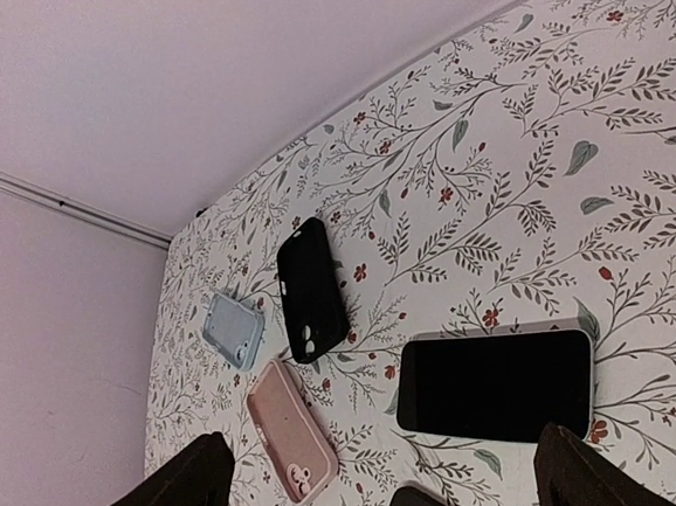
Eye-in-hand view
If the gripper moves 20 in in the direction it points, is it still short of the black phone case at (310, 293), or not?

no

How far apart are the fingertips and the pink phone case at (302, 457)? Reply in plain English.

Approximately 11.9 in.

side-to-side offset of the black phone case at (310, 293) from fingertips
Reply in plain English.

Roughly 2.7 in left for the black phone case at (310, 293).

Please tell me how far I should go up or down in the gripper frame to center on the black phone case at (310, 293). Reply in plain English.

The TCP, moving up or down in the gripper's own frame to center on the black phone case at (310, 293), needs to go 4.8 in down.

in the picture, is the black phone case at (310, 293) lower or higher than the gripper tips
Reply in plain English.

The black phone case at (310, 293) is higher in the picture.

